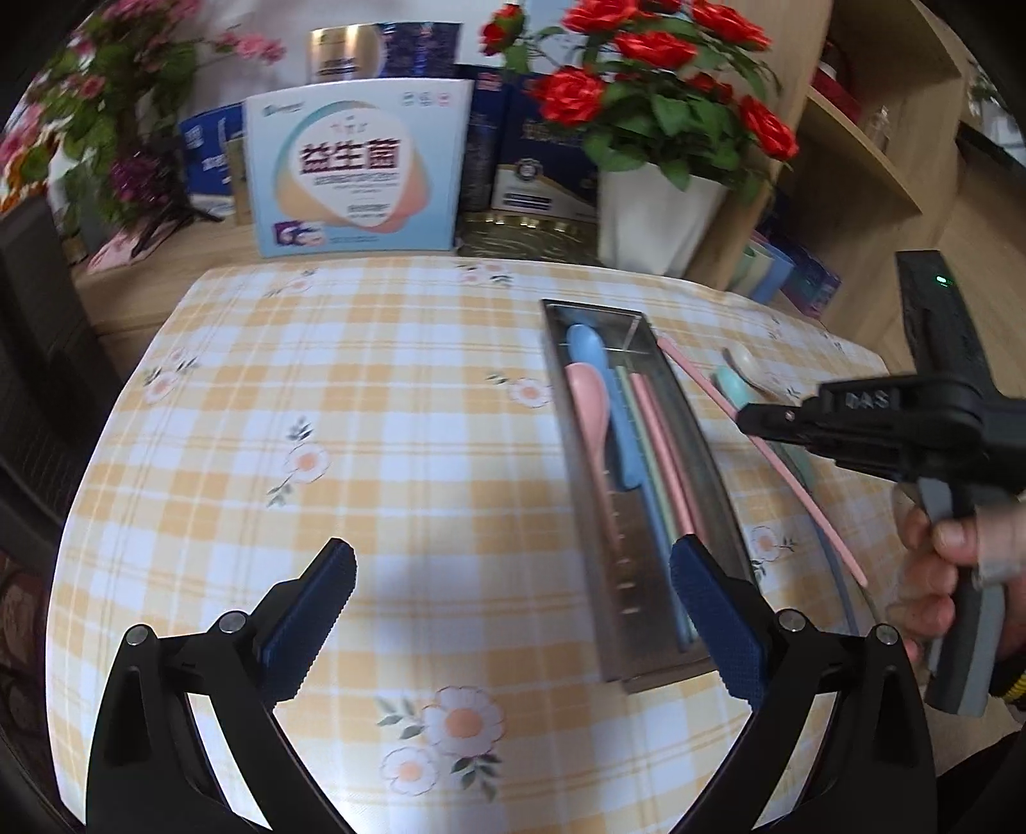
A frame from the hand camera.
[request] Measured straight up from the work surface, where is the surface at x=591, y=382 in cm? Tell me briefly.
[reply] It's 2.3 centimetres up.
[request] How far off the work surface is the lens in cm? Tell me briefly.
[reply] The camera is at 21.0 centimetres.
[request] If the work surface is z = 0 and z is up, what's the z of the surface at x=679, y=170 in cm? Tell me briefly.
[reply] It's 16.6 centimetres up.
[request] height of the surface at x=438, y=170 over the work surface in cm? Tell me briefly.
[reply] Its height is 8.8 centimetres.
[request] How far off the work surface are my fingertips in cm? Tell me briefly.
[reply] The drop is 8.9 centimetres.
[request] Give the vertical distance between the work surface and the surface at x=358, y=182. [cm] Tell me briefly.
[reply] Its height is 7.2 centimetres.
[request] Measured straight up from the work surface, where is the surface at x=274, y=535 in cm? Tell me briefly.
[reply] Its height is 0.0 centimetres.
